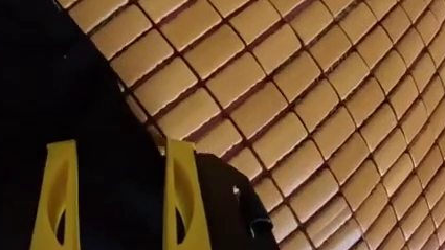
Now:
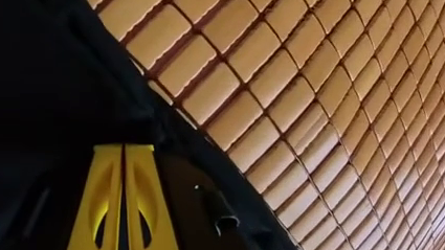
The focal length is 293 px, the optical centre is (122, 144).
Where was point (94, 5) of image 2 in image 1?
[132, 82]
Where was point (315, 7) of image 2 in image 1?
[347, 100]
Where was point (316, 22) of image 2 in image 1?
[347, 115]
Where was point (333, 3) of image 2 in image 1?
[366, 96]
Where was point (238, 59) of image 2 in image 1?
[263, 146]
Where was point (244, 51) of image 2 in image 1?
[270, 139]
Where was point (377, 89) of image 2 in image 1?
[408, 185]
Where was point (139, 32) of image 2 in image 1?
[170, 111]
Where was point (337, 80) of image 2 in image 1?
[365, 174]
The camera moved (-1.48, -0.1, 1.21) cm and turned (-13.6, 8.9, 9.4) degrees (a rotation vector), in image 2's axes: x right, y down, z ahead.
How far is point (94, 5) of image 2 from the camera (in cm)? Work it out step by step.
In image 1: (132, 82)
Lens distortion: too large to triangulate
Depth ~ 16.3 cm
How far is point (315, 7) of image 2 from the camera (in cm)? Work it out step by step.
In image 1: (347, 100)
Lens distortion: too large to triangulate
Depth ~ 17.9 cm
